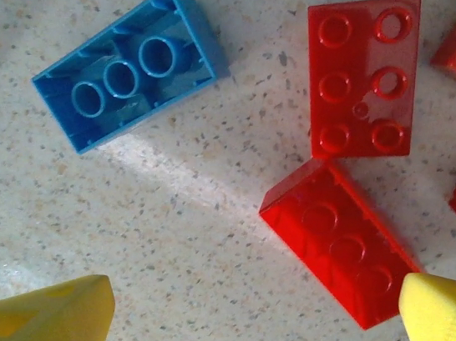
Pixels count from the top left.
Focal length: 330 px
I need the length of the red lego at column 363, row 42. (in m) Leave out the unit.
0.046
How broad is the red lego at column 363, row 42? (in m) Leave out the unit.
0.031
